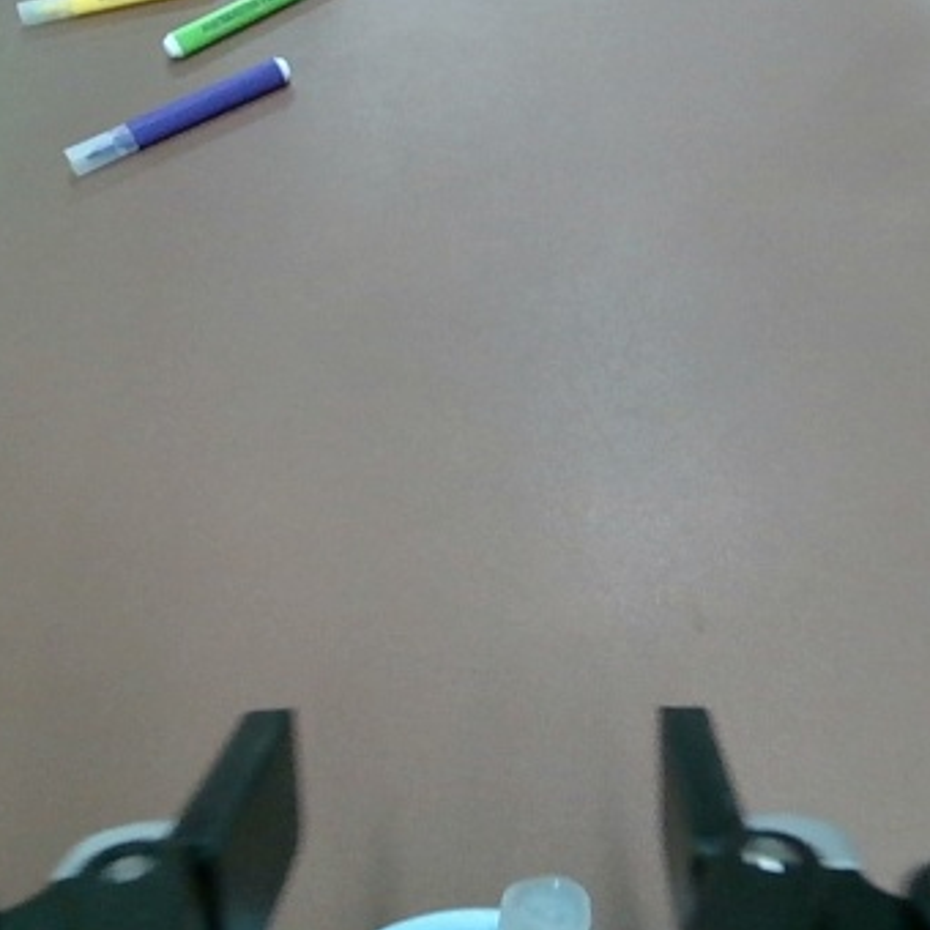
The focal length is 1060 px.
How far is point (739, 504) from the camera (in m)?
0.364
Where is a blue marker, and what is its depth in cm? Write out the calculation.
Position in the image: (261, 77)
Edges: (69, 164), (289, 67)
Apparent size = √((289 − 69)² + (164 − 67)²) = 240 px
True size ≈ 13.1 cm
Distance from the camera = focal length × true size ÷ apparent size = 1060 × 13.1 ÷ 240 = 57.9 cm
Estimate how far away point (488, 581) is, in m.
0.353
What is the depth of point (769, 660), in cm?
32.1
